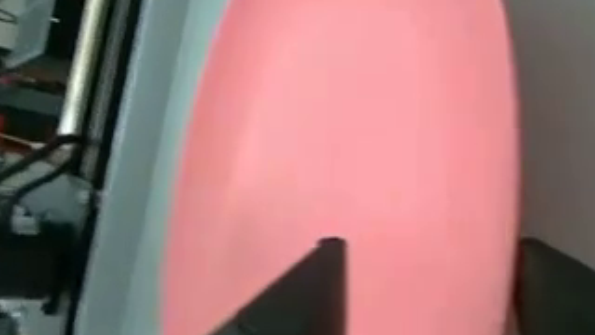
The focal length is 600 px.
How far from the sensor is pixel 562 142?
156 mm

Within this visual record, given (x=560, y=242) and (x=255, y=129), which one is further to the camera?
(x=255, y=129)

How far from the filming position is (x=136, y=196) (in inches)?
15.02

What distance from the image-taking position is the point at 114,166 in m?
0.382

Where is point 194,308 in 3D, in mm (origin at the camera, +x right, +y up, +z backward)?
(-42, -59, -260)

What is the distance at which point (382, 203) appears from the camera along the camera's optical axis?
0.195 m

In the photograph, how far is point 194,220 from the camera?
10.81 inches

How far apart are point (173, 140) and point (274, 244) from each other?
0.148 m

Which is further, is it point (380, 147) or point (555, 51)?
point (380, 147)

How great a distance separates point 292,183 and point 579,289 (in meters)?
0.168

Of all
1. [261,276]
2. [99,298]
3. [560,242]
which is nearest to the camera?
[560,242]

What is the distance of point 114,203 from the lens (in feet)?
1.247

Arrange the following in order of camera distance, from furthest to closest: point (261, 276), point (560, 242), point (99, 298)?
point (99, 298) → point (261, 276) → point (560, 242)

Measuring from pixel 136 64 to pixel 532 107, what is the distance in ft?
0.907

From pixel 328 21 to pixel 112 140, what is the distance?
255 millimetres

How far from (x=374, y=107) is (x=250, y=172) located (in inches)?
3.16

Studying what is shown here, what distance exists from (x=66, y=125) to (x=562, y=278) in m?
0.476

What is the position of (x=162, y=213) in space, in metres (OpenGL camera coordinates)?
(-0.076, -0.026, -0.364)

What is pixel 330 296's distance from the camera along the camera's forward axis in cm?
8.2

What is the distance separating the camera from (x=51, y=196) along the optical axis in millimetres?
464

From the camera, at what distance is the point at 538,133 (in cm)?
16.4

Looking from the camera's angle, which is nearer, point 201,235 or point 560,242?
point 560,242

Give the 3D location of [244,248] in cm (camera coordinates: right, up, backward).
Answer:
(-2.1, -3.4, -25.8)
